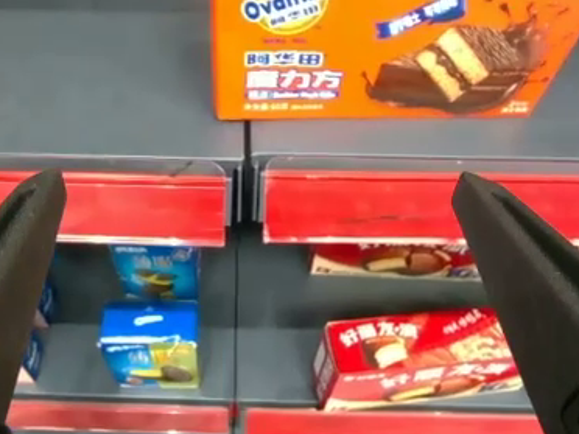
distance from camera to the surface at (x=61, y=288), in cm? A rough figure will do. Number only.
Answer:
60
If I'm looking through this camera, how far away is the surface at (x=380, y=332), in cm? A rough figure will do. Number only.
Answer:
52
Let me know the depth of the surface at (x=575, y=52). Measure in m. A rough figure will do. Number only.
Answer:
0.33
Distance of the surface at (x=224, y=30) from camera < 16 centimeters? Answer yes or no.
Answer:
No.
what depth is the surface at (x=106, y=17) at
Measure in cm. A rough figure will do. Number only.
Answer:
32
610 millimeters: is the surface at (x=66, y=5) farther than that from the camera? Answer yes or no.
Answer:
No.
